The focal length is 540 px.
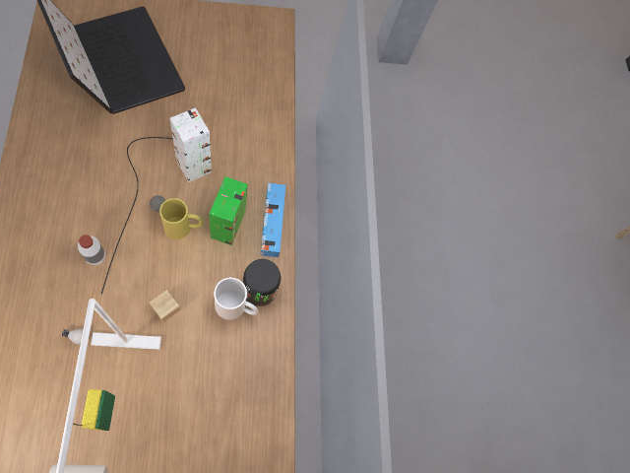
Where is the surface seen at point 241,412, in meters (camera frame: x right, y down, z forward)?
(-0.173, 0.413, 1.272)

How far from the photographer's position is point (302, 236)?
2138mm

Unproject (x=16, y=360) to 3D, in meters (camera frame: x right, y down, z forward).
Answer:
(-0.693, 0.287, 1.235)

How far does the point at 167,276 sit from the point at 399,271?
3.453ft

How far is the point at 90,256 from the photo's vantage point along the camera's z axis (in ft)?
4.222

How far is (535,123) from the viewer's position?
2.519 m

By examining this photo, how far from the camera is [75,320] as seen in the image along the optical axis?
1.288 meters

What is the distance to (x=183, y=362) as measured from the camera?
129.3 cm

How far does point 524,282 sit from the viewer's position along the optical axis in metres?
2.214

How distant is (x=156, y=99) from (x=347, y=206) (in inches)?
24.89

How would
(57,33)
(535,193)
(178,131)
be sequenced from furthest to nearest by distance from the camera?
(535,193) → (57,33) → (178,131)

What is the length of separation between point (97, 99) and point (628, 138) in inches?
91.41

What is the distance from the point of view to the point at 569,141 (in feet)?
8.239

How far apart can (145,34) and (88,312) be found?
1005 millimetres

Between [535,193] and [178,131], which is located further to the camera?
[535,193]

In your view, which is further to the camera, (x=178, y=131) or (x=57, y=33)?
(x=57, y=33)

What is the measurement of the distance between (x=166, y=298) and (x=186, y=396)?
23.6cm

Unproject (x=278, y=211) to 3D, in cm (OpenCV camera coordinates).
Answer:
(-9.8, -6.6, 143.2)

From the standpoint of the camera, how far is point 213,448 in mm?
1234

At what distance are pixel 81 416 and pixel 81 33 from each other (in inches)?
42.59

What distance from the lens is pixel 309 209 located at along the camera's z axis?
2.187 metres

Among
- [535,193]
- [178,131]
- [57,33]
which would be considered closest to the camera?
[178,131]
